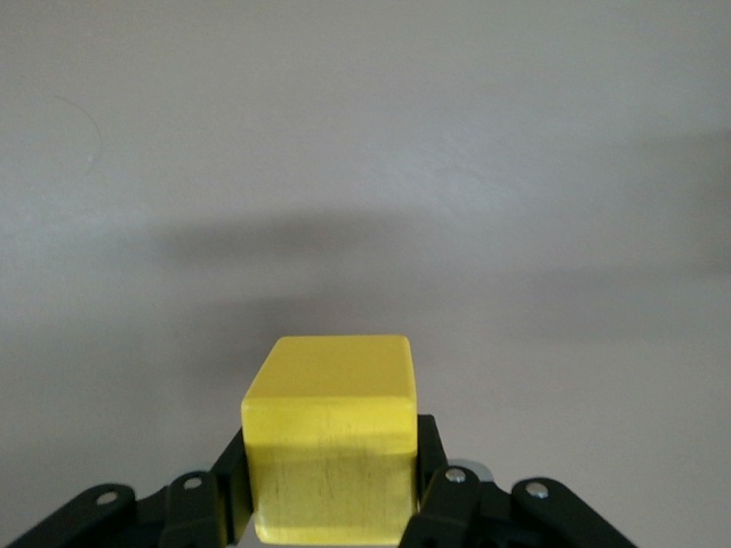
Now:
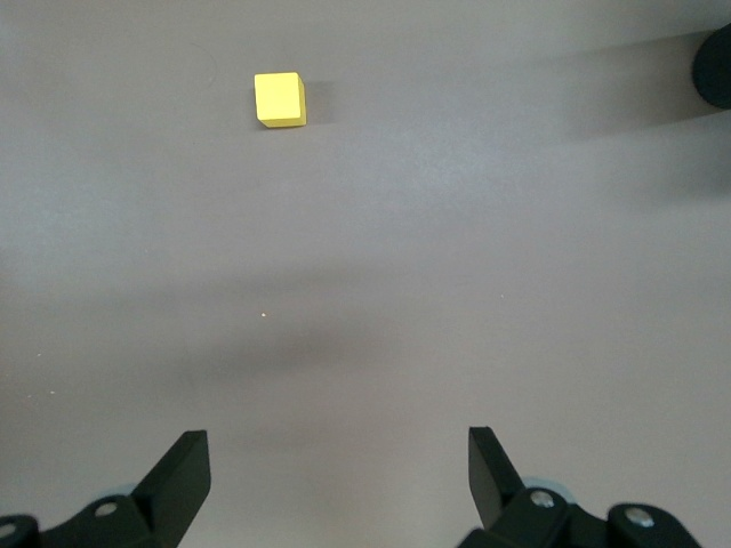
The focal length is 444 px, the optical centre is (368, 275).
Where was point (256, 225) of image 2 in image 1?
[167, 392]
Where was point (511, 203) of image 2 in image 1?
[585, 373]
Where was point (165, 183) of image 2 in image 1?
[16, 321]
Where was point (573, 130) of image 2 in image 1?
[698, 260]
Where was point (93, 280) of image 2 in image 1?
out of view
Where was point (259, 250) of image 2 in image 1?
[173, 431]
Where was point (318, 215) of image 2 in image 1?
hidden
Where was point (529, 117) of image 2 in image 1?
[624, 236]
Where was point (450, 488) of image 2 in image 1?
out of view
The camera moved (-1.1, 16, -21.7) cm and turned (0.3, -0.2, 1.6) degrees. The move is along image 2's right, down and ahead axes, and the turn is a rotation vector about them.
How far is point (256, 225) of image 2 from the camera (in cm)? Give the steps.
Same point in image 1: (167, 392)
Lens distortion: small
Without the rotation = (167, 392) rotated by (-0.3, 0.2, -1.6) degrees = (172, 400)
Disparity in y = 400 − 225 = 175 px
Pixels from centre = 400 − 275 = 125 px
Depth = (focal length × move down − pixels from centre × move ahead) / disparity = (444 × 16 − 125 × (-21.7)) / 175 = (7104 − (-2712.5)) / 175 = 9816.5 / 175 = 56.1 cm
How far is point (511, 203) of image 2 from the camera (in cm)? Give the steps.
Same point in image 1: (585, 373)
Lens distortion: small
Without the rotation = (585, 373) rotated by (-0.3, 0.2, -1.6) degrees = (590, 369)
Disparity in y = 369 − 203 = 166 px
Pixels from centre = 369 − 275 = 94 px
Depth = (focal length × move down − pixels from centre × move ahead) / disparity = (444 × 16 − 94 × (-21.7)) / 166 = (7104 − (-2039.8)) / 166 = 9143.8 / 166 = 55.1 cm
